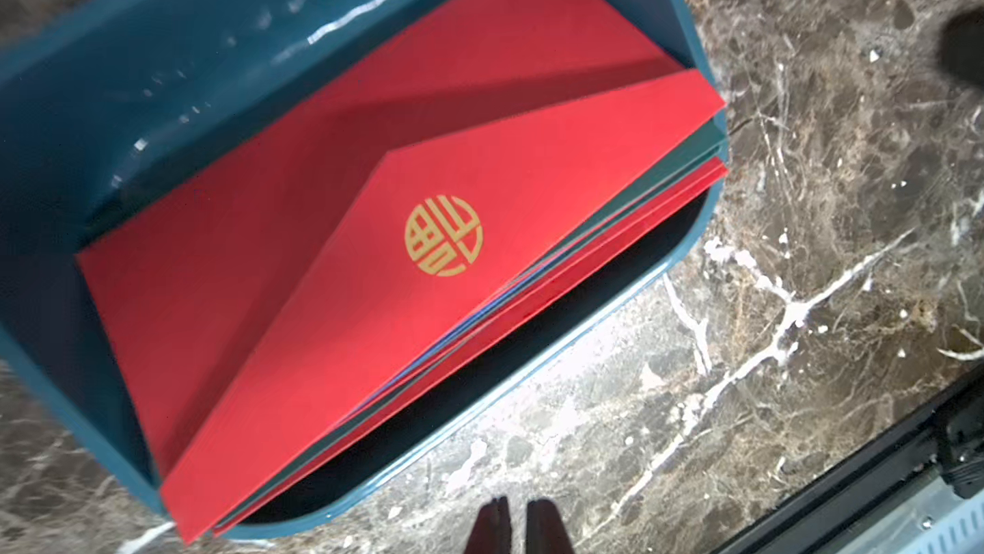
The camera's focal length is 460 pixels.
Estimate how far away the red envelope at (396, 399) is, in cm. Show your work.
Physical size ≈ 21.4 cm
Endpoints: (215, 531), (722, 163)
Size in pixels = √((722 − 215)² + (531 − 163)²) = 626 px
Depth = focal length × physical size / size in pixels = 460 × 21.4 / 626 = 15.7 cm
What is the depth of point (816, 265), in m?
0.29
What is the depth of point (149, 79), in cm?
17.1
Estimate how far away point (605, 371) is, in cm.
26.1
